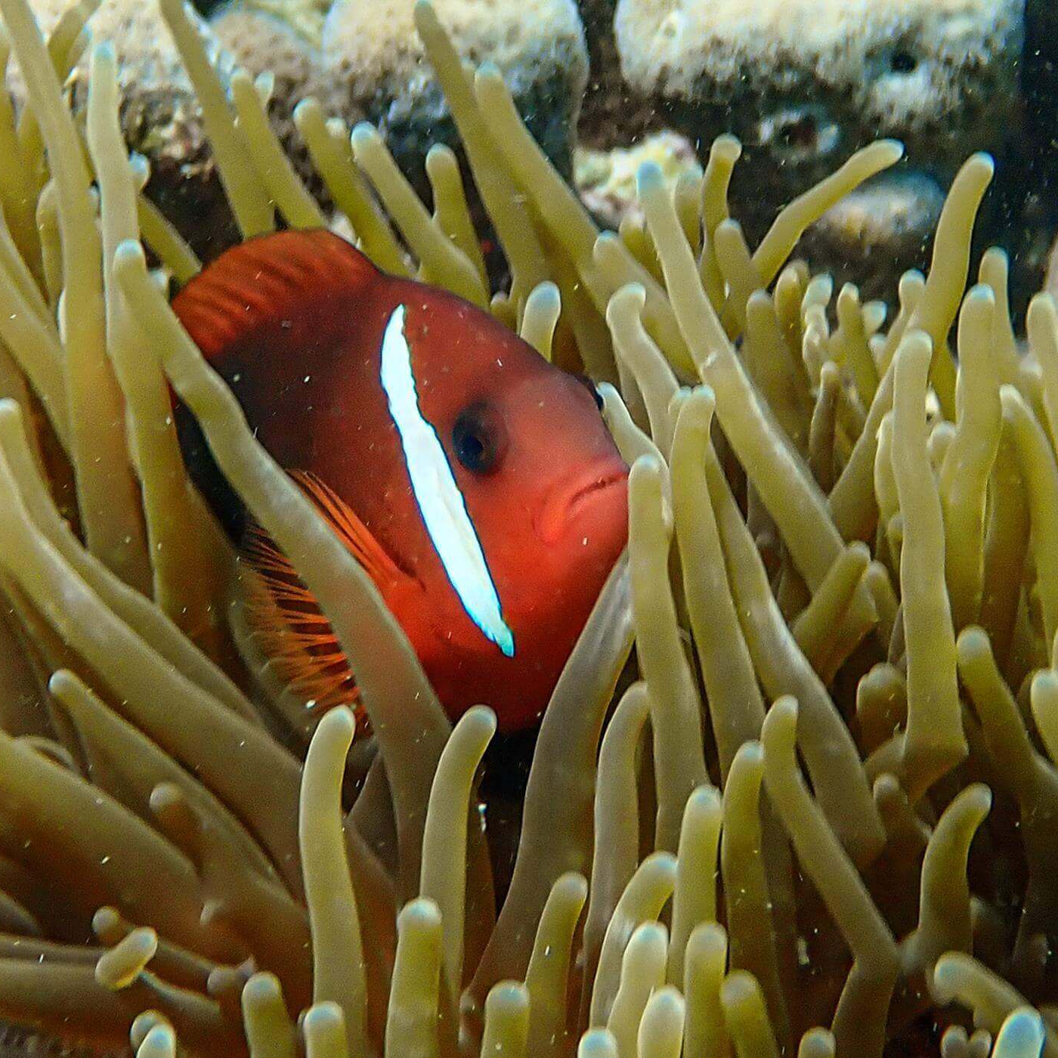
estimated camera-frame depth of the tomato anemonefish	21.1 cm
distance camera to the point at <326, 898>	17.9 cm
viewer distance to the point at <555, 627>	20.3 cm
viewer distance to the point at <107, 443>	22.2 cm
